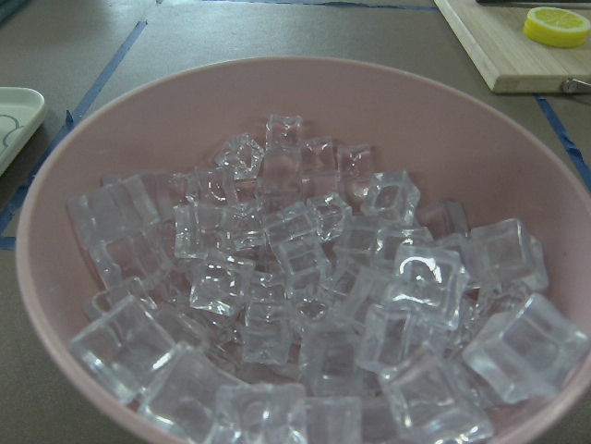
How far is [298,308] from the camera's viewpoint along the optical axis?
18.5 cm

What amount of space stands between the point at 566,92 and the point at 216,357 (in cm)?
38.9

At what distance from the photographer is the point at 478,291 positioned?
0.552 ft

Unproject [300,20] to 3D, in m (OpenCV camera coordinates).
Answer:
(0.005, -0.232, 0.490)

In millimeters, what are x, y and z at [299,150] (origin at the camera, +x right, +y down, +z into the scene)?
(2, -39, 228)

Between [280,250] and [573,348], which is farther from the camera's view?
[280,250]

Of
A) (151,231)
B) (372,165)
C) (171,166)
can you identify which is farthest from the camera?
(372,165)

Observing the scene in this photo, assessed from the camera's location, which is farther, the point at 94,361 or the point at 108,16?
the point at 108,16

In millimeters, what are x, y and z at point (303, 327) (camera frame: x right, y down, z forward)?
(3, 43, 179)

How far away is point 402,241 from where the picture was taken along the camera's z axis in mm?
198

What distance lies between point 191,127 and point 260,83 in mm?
43

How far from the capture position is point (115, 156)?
19.1 cm

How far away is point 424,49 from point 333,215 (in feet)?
1.044

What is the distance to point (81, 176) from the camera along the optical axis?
17.5 cm

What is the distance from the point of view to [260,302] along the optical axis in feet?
0.612

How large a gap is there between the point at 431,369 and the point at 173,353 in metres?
0.081

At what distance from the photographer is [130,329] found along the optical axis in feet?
0.451

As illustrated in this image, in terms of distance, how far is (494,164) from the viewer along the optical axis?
7.90 inches

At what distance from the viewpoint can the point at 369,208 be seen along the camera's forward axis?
0.217 metres

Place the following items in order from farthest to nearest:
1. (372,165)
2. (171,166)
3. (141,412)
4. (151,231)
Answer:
(372,165) > (171,166) > (151,231) > (141,412)

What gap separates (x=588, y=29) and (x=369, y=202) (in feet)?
1.173

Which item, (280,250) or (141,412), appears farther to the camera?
(280,250)

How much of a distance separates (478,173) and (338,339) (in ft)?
0.357
